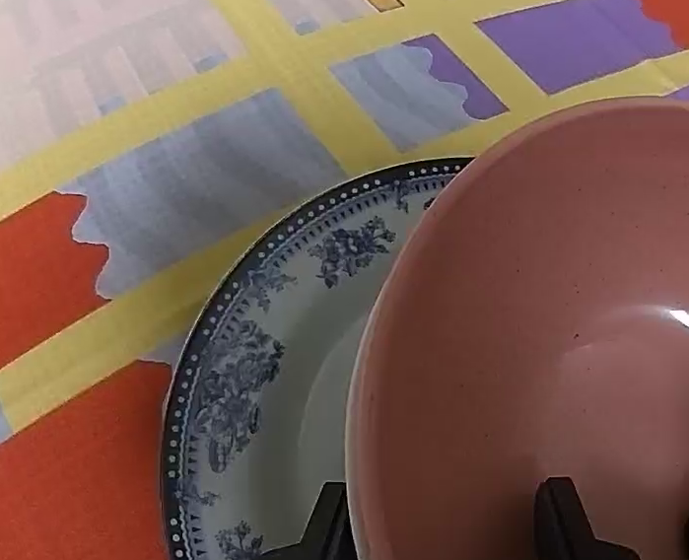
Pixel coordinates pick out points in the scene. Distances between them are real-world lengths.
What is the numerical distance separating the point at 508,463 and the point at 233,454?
82 millimetres

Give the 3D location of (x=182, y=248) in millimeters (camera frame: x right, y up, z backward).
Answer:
(-59, 12, -217)

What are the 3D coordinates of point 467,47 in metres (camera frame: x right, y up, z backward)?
(0.057, 0.116, -0.281)

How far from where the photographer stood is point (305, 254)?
0.626 ft

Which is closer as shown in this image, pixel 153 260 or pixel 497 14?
pixel 153 260

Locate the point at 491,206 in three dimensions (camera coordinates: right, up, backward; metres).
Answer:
(0.024, 0.012, -0.099)

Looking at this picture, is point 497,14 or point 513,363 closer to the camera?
point 513,363

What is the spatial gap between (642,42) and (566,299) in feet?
0.88

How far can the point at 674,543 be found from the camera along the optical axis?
0.11 meters

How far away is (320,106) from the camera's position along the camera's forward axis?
25.4cm

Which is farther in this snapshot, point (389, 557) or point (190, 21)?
point (190, 21)

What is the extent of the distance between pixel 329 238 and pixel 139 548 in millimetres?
116

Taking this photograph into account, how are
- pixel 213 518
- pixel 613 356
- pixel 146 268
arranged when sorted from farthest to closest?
1. pixel 146 268
2. pixel 213 518
3. pixel 613 356

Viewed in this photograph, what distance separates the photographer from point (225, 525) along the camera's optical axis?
0.15 metres

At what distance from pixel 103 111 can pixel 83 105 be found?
0.48 inches

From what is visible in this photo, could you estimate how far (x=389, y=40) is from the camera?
27.7 centimetres

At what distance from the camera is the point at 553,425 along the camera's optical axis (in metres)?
0.12

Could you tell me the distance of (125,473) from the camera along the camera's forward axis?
7.07 inches

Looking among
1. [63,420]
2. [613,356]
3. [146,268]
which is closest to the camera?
[613,356]

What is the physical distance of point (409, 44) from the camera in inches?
10.93

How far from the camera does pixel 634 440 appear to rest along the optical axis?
119 mm

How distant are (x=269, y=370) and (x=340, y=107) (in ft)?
0.42

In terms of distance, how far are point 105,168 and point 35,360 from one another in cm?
8.2
